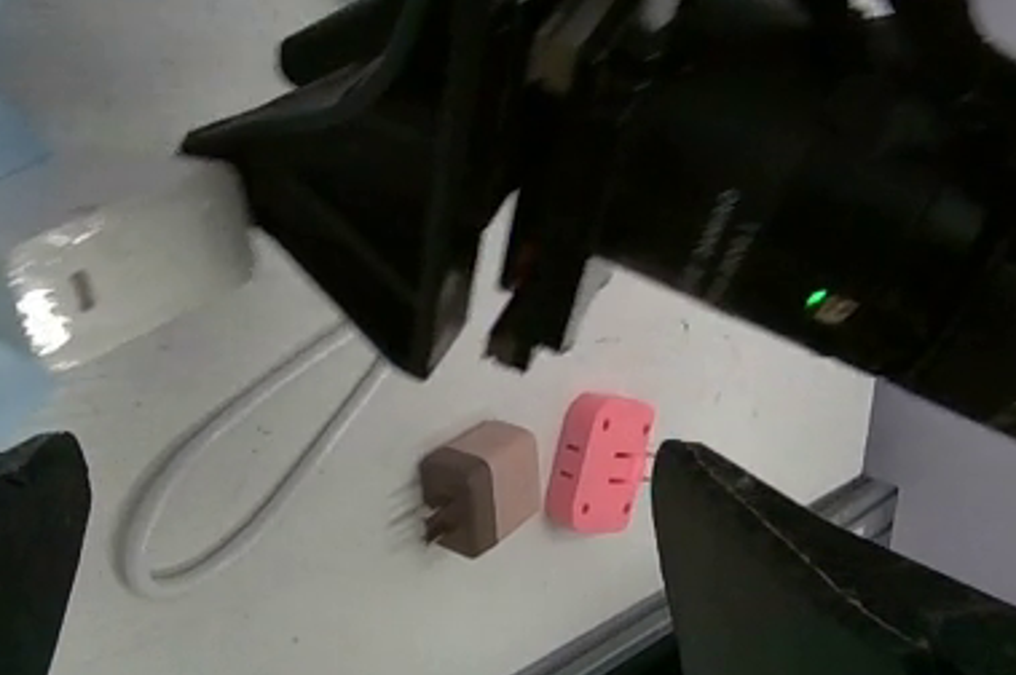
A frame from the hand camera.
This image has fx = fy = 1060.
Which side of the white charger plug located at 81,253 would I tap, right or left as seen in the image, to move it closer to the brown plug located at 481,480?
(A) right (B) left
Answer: B
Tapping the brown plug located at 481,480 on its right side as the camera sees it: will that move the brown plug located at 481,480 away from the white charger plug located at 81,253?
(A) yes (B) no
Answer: B
